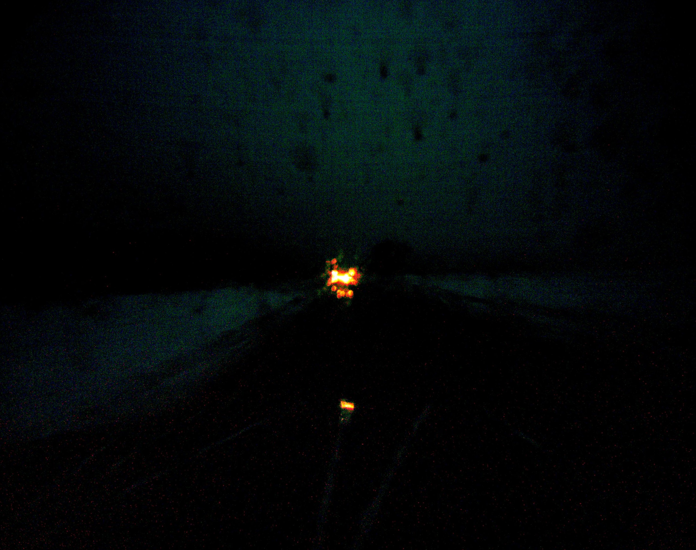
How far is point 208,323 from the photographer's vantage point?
467 inches

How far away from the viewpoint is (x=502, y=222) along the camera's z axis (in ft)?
23.7

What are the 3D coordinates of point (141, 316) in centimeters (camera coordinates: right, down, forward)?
(-1252, 231, 1471)

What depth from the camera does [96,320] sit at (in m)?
13.7

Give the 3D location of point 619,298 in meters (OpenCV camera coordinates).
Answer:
(13.32, 1.01, 12.05)

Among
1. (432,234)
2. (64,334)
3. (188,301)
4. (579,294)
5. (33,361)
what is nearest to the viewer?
(33,361)

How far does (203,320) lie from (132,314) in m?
7.85

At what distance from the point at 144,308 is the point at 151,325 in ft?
33.2

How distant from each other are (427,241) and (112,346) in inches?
718

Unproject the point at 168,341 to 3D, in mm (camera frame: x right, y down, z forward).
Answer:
(-6119, 2161, 8265)

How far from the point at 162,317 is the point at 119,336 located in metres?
5.28

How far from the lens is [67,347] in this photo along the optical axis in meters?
7.67

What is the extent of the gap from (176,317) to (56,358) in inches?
302

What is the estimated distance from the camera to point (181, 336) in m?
9.09

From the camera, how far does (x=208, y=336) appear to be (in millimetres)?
8409

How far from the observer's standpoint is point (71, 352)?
7221 millimetres

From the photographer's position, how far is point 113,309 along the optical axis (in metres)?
20.6

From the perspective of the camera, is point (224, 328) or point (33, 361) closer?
point (33, 361)

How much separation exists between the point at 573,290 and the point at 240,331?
2083cm

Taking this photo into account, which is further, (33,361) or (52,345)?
(52,345)

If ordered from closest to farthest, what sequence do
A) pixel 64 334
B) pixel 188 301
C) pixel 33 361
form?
pixel 33 361, pixel 64 334, pixel 188 301

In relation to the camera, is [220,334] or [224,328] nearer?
[220,334]

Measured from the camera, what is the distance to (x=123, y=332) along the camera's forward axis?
9922mm
